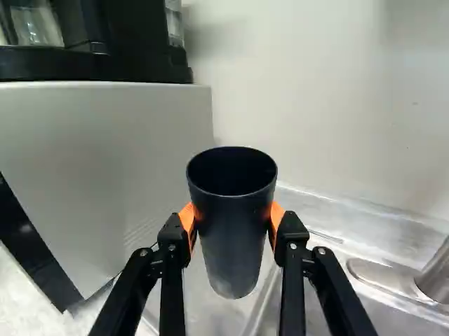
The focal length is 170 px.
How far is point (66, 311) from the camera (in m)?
0.248
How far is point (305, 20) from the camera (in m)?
0.308
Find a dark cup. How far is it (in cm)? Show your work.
Location: (231, 180)
Endpoints: (231, 147), (231, 297)
Span in pixels = 297 − 147 = 150 px
Real span ≈ 16.6 cm
Distance = focal length × real span / span in pixels = 170 × 16.6 / 150 = 18.8 cm
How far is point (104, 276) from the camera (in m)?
0.263
